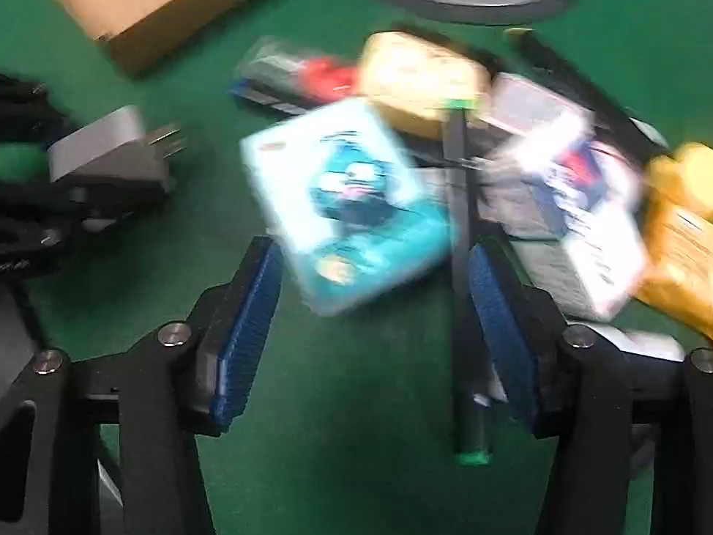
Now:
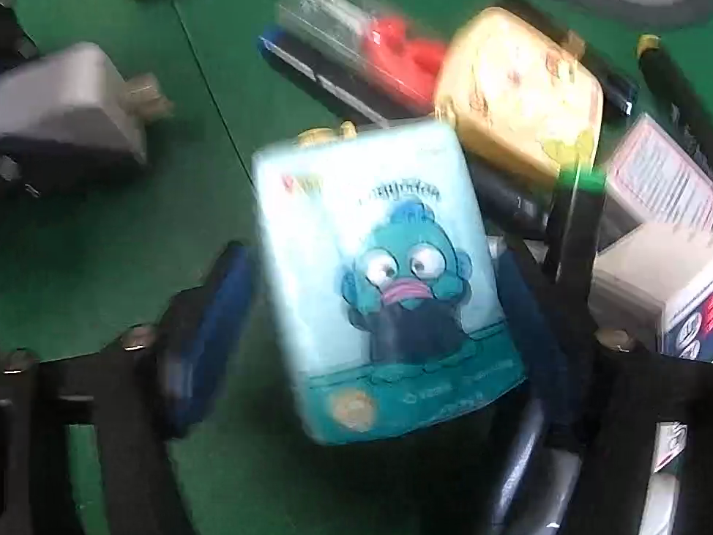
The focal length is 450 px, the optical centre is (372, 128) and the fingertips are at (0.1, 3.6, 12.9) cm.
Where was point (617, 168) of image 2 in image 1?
[494, 110]
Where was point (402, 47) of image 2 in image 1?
[328, 73]
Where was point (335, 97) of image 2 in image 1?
[288, 113]
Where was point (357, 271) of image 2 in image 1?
[321, 188]
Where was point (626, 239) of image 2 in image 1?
[502, 146]
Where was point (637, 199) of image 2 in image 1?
[513, 126]
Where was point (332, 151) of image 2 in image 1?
[290, 124]
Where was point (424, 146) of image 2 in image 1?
[346, 113]
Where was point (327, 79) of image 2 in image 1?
[281, 104]
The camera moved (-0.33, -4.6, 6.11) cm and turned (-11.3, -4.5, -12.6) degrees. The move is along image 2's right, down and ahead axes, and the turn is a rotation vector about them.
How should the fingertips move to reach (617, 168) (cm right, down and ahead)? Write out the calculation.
Match in image 1: (494, 110)
Lens distortion: large, but it mostly cancels out here
Corrected for the turn = (494, 110) rotated by (11.3, 4.5, 12.6) degrees = (547, 51)
Disparity in y = 51 - 168 = -117 px
Pixels from centre = 51 - 128 = -77 px
Depth = (focal length × move down - pixels from centre × move ahead) / disparity = (450 × (-4.6) - (-77) × 6.11) / (-117) = (-2070 - (-470.47)) / (-117) = -1599.53 / (-117) = 13.7 cm
Right of the camera ≈ 8.4 cm
Down from the camera ≈ 1.4 cm
Offset = (right, down, depth) - fingertips = (8.4, 1.4, 13.7) - (0.1, 3.6, 12.9) = (8.3, -2.2, 0.8) cm
Is that point where the fingertips would close? no
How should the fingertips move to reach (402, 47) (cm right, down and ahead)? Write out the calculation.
Match in image 1: (328, 73)
Lens distortion: small
Corrected for the turn = (328, 73) rotated by (11.3, 4.5, 12.6) degrees = (386, -24)
Disparity in y = -24 - 47 = -71 px
Pixels from centre = -24 - 128 = -152 px
Depth = (focal length × move down - pixels from centre × move ahead) / disparity = (450 × (-4.6) - (-152) × 6.11) / (-71) = (-2070 - (-928.72)) / (-71) = -1141.28 / (-71) = 16.1 cm
Right of the camera = (x - centre x) × depth / focal length = (402 - 372) × 16.1 / 450 = 1.1 cm
Down from the camera = (y - centre y) × depth / focal length = (47 - 128) × 16.1 / 450 = -2.9 cm
Offset = (right, down, depth) - fingertips = (1.1, -2.9, 16.1) - (0.1, 3.6, 12.9) = (1.0, -6.5, 3.2) cm
Is that point where the fingertips would close? no
